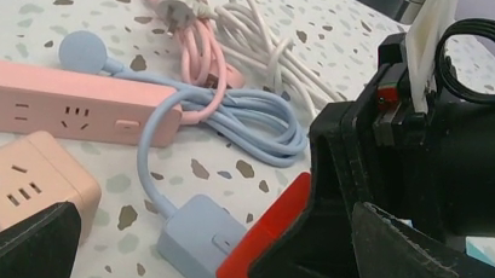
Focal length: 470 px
(1) With x growing to the right, is centre_x minus the plug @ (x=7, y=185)'s x less than zero?
Solution: no
(2) Turn the picture a full 360 degrees. Is the plug now to the left or right of the light blue power strip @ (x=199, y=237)?
Solution: left
(3) If y coordinates were measured upward from the bottom edge of the photo, which of the plug or the light blue power strip would have the smaller y?
Solution: the light blue power strip
